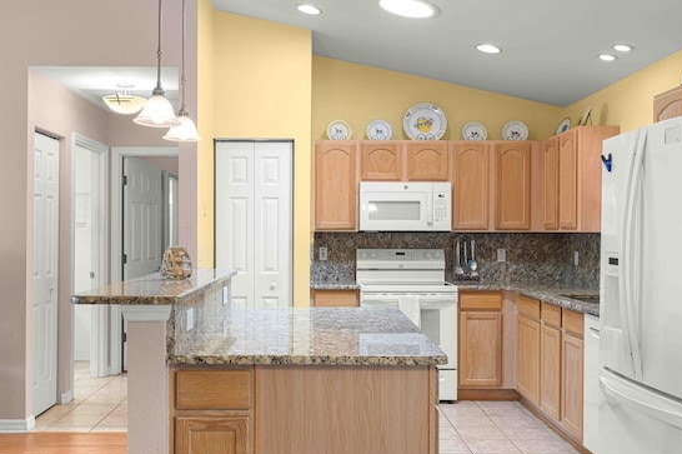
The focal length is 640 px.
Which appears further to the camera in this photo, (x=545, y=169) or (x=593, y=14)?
(x=545, y=169)

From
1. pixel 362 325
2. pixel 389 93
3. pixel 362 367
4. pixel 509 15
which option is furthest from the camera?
pixel 389 93

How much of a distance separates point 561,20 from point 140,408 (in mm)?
2984

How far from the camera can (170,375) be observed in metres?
2.44

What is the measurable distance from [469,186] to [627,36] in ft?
6.19

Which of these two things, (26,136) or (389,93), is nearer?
(26,136)

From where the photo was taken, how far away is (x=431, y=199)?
17.2ft

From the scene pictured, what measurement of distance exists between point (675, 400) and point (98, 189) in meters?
4.83

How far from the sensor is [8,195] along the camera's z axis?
4.28 meters

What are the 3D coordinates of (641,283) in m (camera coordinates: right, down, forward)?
(1.29, 0.24, 2.79)

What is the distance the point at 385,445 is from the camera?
96.3 inches

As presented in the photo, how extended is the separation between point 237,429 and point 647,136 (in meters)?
2.10

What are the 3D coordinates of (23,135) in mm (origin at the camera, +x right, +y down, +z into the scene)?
(-2146, -615, 4294)

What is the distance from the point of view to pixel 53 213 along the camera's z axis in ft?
16.0

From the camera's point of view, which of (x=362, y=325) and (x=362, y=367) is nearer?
(x=362, y=367)

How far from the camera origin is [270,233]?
4.92 meters

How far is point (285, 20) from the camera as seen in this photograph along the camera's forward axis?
471cm

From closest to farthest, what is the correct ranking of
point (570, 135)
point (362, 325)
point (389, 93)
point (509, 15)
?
point (362, 325) → point (509, 15) → point (570, 135) → point (389, 93)

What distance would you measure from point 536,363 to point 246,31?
3226 mm

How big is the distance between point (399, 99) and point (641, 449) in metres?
3.63

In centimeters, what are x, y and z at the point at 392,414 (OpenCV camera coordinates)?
(20, 71, 244)

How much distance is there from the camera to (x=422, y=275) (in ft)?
18.4

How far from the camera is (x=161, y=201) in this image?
6.99 meters
